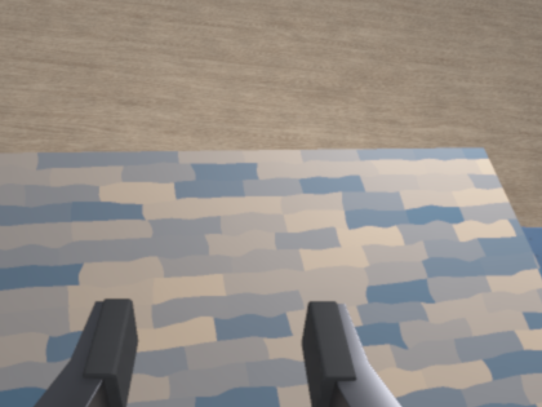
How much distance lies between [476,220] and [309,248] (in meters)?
0.15

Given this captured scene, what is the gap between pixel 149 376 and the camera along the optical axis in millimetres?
264

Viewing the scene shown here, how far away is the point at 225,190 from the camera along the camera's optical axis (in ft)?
1.13

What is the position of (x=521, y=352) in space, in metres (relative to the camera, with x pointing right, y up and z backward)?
(0.173, -0.103, -0.342)

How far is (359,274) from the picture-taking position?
0.34 m

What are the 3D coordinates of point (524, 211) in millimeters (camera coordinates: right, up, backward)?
(667, -24, -1336)

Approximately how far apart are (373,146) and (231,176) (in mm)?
1016

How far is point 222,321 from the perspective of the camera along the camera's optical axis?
293 millimetres

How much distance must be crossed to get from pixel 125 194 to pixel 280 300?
0.13 meters

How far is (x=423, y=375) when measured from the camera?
12.29 inches

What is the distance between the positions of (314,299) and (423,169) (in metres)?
0.16

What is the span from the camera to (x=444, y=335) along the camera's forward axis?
1.089 ft

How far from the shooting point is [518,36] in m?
1.75

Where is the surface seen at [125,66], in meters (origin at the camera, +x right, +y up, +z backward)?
(-0.381, 0.358, -1.232)

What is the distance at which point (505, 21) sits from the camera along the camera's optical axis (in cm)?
178.4

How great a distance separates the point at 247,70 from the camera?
133.9 centimetres
